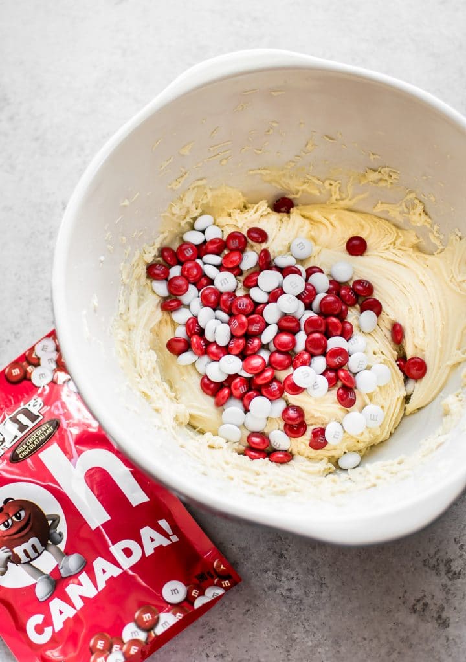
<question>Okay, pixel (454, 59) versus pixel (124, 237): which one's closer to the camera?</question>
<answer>That's pixel (124, 237).</answer>
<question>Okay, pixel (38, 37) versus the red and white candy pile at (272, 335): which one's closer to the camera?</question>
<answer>That's the red and white candy pile at (272, 335).</answer>
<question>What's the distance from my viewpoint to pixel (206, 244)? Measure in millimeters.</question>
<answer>Pixel (206, 244) sits about 551 mm away.</answer>
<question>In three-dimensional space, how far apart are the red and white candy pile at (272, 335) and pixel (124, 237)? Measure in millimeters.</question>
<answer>About 105 mm apart.</answer>
